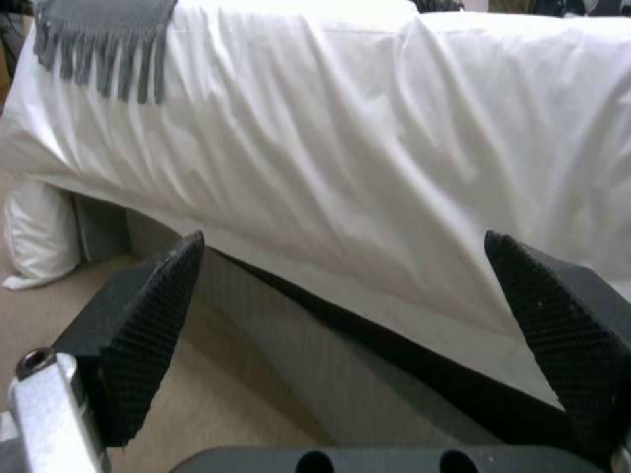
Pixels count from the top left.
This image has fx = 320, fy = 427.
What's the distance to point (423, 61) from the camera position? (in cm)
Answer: Approximately 33.4 cm.
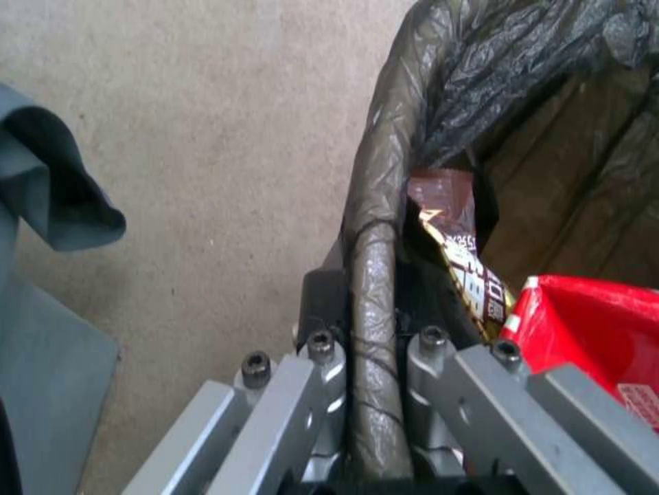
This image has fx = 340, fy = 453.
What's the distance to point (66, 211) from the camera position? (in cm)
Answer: Approximately 26.1 cm.
